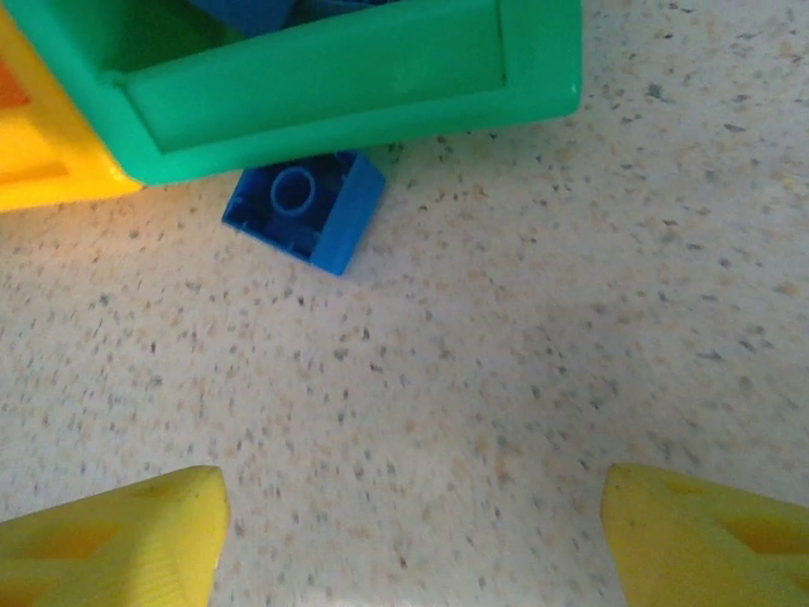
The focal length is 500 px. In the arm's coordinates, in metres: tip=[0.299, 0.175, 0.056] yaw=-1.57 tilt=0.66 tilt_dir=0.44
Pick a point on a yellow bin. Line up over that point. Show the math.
Yellow bin: pixel (54, 161)
Spot straight below the gripper: (463, 456)
Offset right in the picture ≈ -0.107 m
Offset up in the picture ≈ 0.082 m
Picture right, in the arm's axes = (cos(yaw), sin(yaw)) = (cos(-1.57), sin(-1.57)) = (0.001, -1.000)
Picture up, in the arm's axes = (-sin(yaw), cos(yaw)) = (1.000, 0.001)
Move = offset right × picture right + offset up × picture up = -0.107 × (0.001, -1.000) + 0.082 × (1.000, 0.001) = (0.082, 0.107) m
Goal = tip + move = (0.299, 0.175) + (0.082, 0.107) = (0.381, 0.282) m
Distance to move = √(0.082² + 0.107²) = 0.135 m
Lined up before the move (within 0.02 m)? 0.135 ≥ 0.02, so no
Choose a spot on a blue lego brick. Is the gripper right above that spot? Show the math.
Blue lego brick: pixel (310, 208)
Spot straight below the gripper: (463, 456)
Offset right in the picture ≈ -0.034 m
Offset up in the picture ≈ 0.065 m
Picture right, in the arm's axes = (cos(yaw), sin(yaw)) = (cos(-1.57), sin(-1.57)) = (0.001, -1.000)
Picture up, in the arm's axes = (-sin(yaw), cos(yaw)) = (1.000, 0.001)
Move = offset right × picture right + offset up × picture up = -0.034 × (0.001, -1.000) + 0.065 × (1.000, 0.001) = (0.065, 0.034) m
Goal = tip + move = (0.299, 0.175) + (0.065, 0.034) = (0.364, 0.209) m
Distance to move = √(0.065² + 0.034²) = 0.073 m
Lined up (within 0.02 m)? 0.073 ≥ 0.02, so no
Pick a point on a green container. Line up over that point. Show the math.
Green container: pixel (186, 100)
Spot straight below the gripper: (463, 456)
Offset right in the picture ≈ -0.056 m
Offset up in the picture ≈ 0.088 m
Picture right, in the arm's axes = (cos(yaw), sin(yaw)) = (cos(-1.57), sin(-1.57)) = (0.001, -1.000)
Picture up, in the arm's axes = (-sin(yaw), cos(yaw)) = (1.000, 0.001)
Move = offset right × picture right + offset up × picture up = -0.056 × (0.001, -1.000) + 0.088 × (1.000, 0.001) = (0.088, 0.056) m
Goal = tip + move = (0.299, 0.175) + (0.088, 0.056) = (0.387, 0.231) m
Distance to move = √(0.088² + 0.056²) = 0.104 m
Lined up before the move (within 0.02 m)? 0.104 ≥ 0.02, so no
